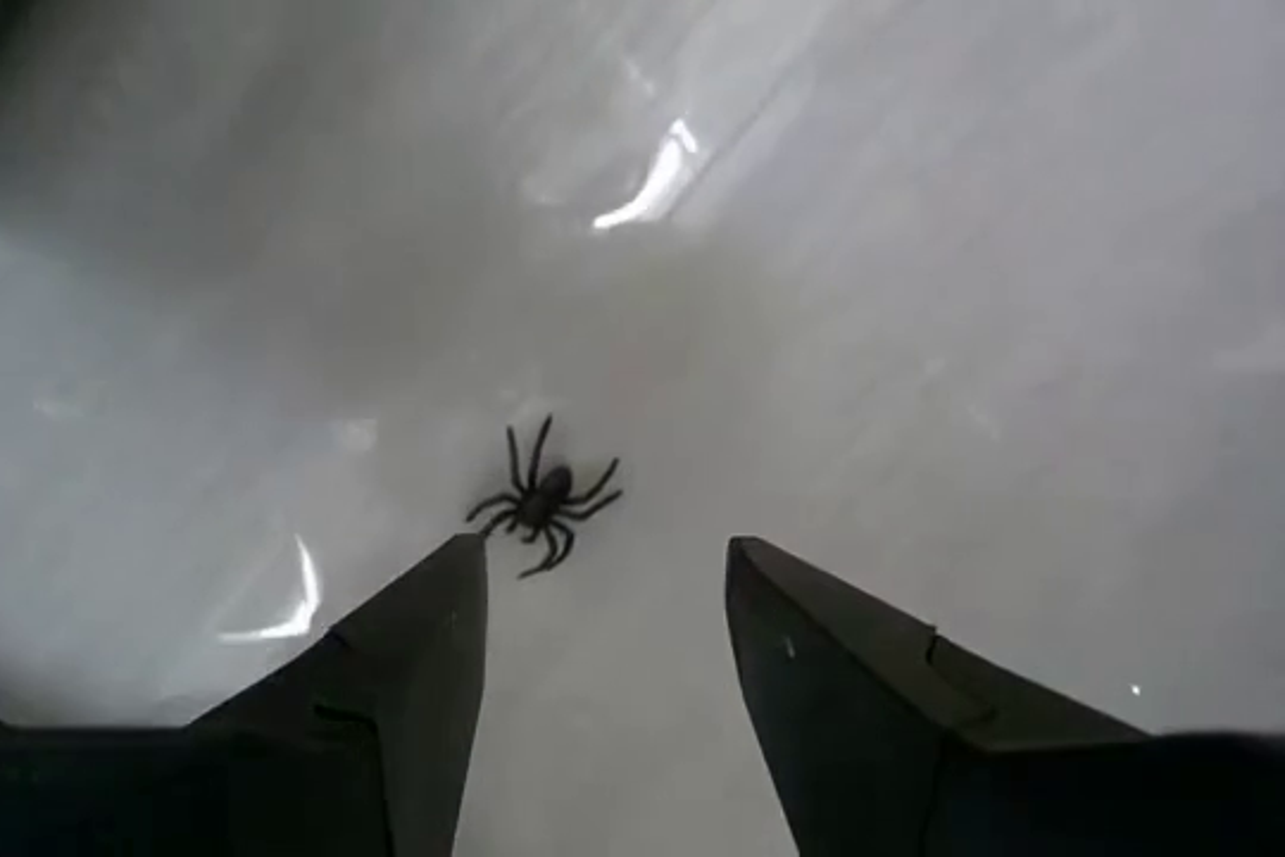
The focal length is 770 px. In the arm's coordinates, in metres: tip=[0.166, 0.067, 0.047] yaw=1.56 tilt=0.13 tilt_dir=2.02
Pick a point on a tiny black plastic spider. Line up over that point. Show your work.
Tiny black plastic spider: pixel (546, 503)
Where the gripper would land: (558, 454)
Gap right in the picture ≈ -0.003 m
Gap up in the picture ≈ -0.011 m
Picture right, in the arm's axes = (cos(yaw), sin(yaw)) = (cos(1.56), sin(1.56)) = (0.011, 1.000)
Picture up, in the arm's axes = (-sin(yaw), cos(yaw)) = (-1.000, 0.011)
Move = gap right × picture right + gap up × picture up = -0.003 × (0.011, 1.000) + (-0.011) × (-1.000, 0.011) = (0.011, -0.003) m
New position = tip + move = (0.166, 0.067) + (0.011, -0.003) = (0.177, 0.064) m
Distance to move = √(0.011² + (-0.003)²) = 0.011 m
Lined up before the move (within 0.02 m)? 0.011 < 0.02, so yes
